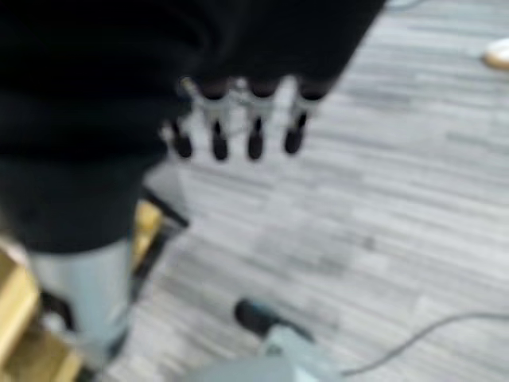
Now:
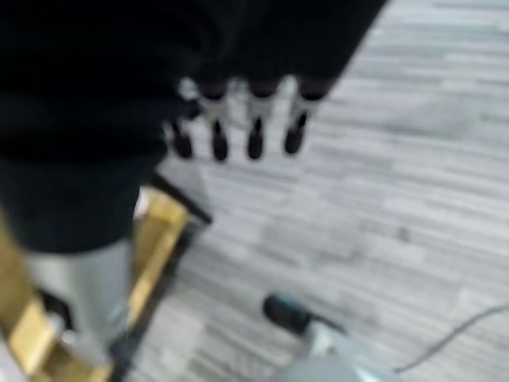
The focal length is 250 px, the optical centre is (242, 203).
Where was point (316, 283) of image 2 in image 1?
[286, 288]
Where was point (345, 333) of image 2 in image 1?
[310, 337]
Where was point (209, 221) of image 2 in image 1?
[185, 224]
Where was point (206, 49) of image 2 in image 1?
on the gripper
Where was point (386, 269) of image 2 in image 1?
[352, 276]
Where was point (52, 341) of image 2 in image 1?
[12, 340]
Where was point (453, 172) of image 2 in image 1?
[418, 186]
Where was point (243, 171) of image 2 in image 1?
[222, 176]
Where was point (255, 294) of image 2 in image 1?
[227, 298]
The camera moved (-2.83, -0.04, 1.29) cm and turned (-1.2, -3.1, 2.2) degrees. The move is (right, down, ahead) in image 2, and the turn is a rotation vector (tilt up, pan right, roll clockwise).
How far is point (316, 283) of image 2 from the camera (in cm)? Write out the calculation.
In image 1: (286, 288)
Lens distortion: small
Without the rotation = (286, 288) rotated by (1.2, 3.1, -2.2) degrees = (303, 281)
Shift in x = 303 - 316 = -13 px
Pixels from centre = 303 - 242 = 61 px
Depth = (focal length * move right - pixels from centre * move ahead) / shift = (250 * (-2.83) - 61 * 1.29) / (-13) = (-707.5 - 78.69) / (-13) = -786.19 / (-13) = 60.5 cm
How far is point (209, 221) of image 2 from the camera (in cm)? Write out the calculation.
In image 1: (185, 224)
Lens distortion: small
Without the rotation = (185, 224) rotated by (1.2, 3.1, -2.2) degrees = (200, 220)
Shift in x = 200 - 209 = -9 px, too small to triangulate
Depth by eye ≈ 73.7 cm
